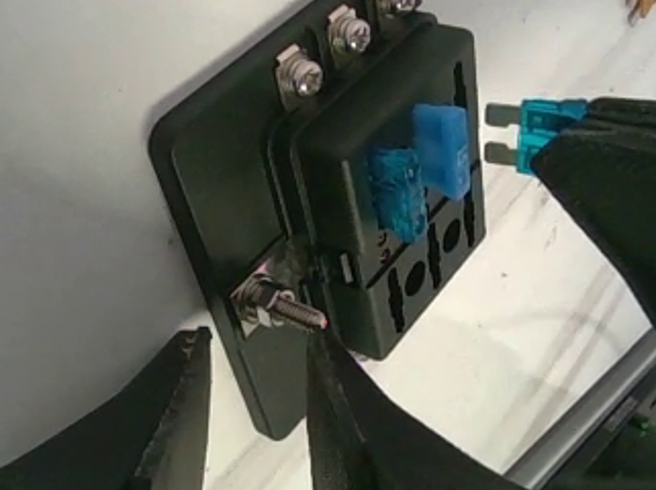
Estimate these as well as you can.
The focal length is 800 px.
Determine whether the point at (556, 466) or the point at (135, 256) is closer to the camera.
The point at (135, 256).
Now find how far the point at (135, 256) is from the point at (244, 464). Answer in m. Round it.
0.07m.
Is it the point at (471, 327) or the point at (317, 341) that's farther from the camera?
The point at (471, 327).
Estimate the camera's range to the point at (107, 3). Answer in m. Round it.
0.11m.
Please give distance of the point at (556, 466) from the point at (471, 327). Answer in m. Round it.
0.19m.
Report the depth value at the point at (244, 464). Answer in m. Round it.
0.18m.
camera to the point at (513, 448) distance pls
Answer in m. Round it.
0.36m.
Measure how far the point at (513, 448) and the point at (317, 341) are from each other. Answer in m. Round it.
0.24m.
